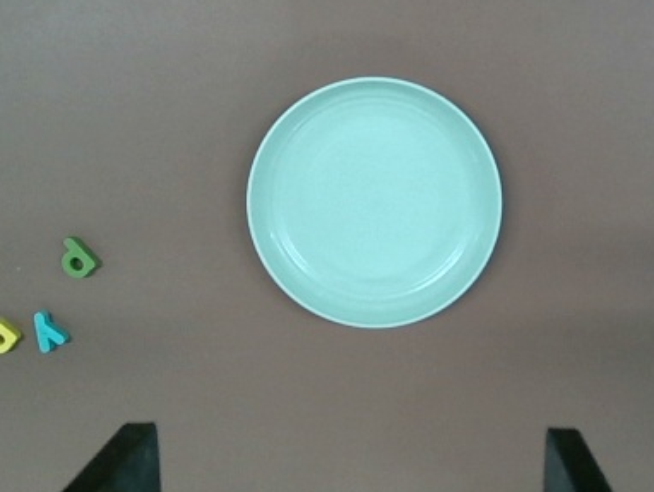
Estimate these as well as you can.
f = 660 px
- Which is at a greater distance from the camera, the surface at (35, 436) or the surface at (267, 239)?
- the surface at (35, 436)
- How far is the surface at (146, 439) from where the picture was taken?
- 6.0 in
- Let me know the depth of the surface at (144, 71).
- 20.9 in
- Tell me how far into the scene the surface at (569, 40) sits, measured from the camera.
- 19.2 in
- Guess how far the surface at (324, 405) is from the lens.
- 23.0 in
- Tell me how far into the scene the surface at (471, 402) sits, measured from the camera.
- 22.3 in
